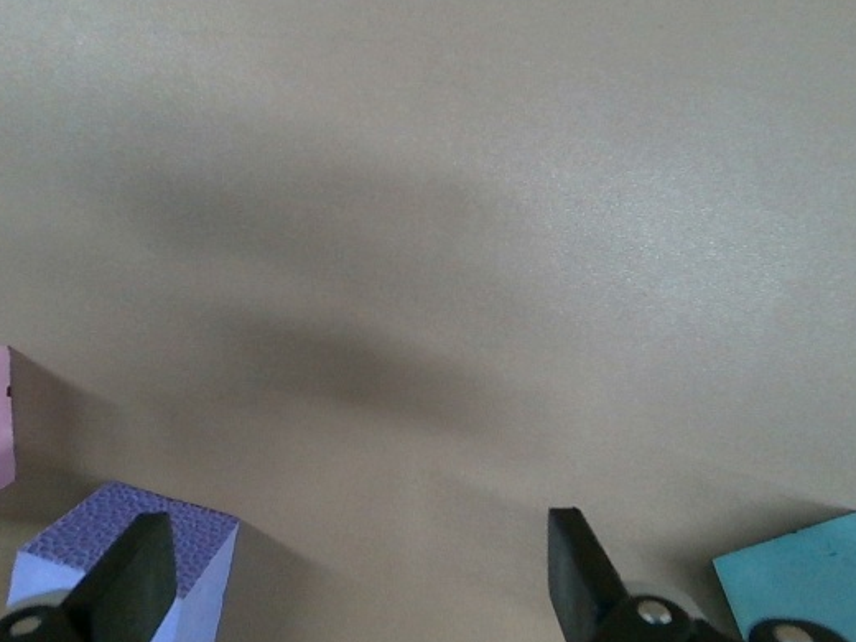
Input: Ignoring the half of the frame that the light blue block seen at <840, 573> is missing from, which half remains to look at, right or left?
Output: Right
Input: If the photo were rotated a quarter turn counterclockwise, would the light blue block seen at <840, 573> end up nearer the bottom or top?
Output: Top
